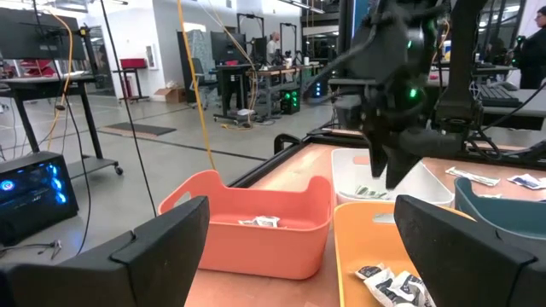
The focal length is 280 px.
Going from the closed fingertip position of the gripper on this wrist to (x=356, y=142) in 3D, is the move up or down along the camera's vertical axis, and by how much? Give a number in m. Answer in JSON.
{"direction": "up", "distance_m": 0.055}

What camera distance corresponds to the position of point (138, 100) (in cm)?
517.8

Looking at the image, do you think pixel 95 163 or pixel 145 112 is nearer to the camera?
pixel 95 163

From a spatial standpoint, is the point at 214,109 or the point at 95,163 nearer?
the point at 95,163

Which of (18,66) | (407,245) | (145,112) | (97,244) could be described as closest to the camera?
(407,245)

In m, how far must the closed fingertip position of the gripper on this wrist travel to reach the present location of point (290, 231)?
0.167

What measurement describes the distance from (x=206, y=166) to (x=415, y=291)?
2326 mm

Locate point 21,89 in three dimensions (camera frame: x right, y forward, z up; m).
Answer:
(-1.756, 1.893, 0.458)

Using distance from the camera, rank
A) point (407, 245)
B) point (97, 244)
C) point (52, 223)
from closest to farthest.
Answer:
point (407, 245), point (97, 244), point (52, 223)

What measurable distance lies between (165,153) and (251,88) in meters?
1.605

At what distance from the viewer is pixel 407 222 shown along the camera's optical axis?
98 millimetres

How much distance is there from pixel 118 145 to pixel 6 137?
1.147 m

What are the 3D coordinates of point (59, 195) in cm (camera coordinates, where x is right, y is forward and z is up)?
(-139.6, 176.5, -25.6)

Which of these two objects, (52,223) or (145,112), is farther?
(145,112)

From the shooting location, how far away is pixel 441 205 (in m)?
0.304

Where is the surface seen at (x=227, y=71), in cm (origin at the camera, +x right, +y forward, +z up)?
(-64.2, 369.3, 113.7)

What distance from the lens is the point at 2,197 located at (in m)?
1.518

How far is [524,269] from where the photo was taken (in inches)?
2.23

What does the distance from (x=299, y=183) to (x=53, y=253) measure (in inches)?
63.59

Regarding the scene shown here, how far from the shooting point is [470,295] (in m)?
0.070

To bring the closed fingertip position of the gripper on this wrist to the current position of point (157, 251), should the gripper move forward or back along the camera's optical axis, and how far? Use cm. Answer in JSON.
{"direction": "back", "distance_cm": 4.0}

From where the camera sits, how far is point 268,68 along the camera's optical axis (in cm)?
384.7

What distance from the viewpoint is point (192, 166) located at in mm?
2460

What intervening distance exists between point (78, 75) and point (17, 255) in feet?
4.216

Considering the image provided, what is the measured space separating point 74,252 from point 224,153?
1498 mm

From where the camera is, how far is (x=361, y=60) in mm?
299

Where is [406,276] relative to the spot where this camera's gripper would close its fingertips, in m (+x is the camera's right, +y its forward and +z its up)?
(0.117, 0.156, -0.098)
